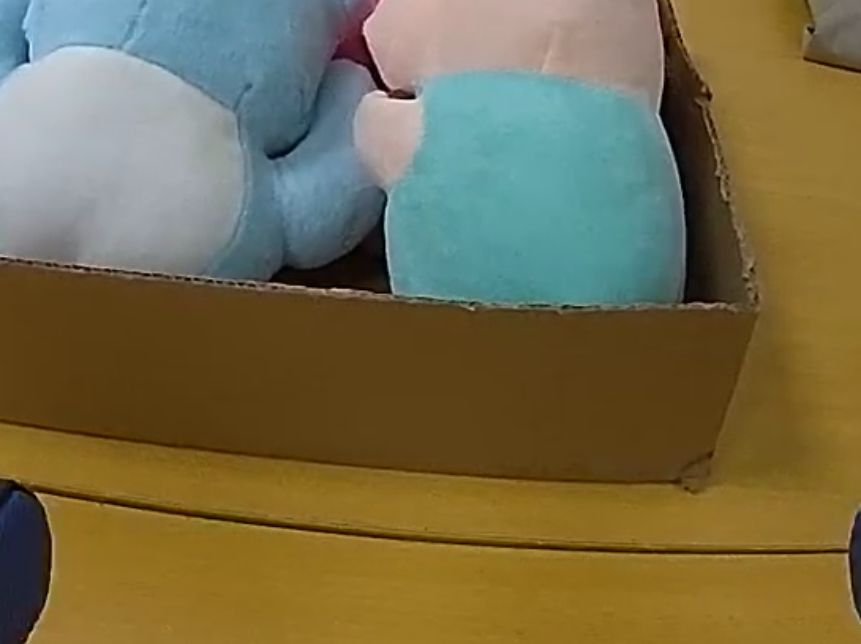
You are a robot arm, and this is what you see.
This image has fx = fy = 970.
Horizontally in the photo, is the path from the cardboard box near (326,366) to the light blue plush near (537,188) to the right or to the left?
right

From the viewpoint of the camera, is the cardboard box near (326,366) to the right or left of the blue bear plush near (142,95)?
right

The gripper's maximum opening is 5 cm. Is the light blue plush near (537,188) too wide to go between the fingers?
yep

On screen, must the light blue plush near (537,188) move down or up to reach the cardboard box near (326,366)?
down

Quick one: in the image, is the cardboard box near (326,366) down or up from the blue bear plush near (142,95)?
down

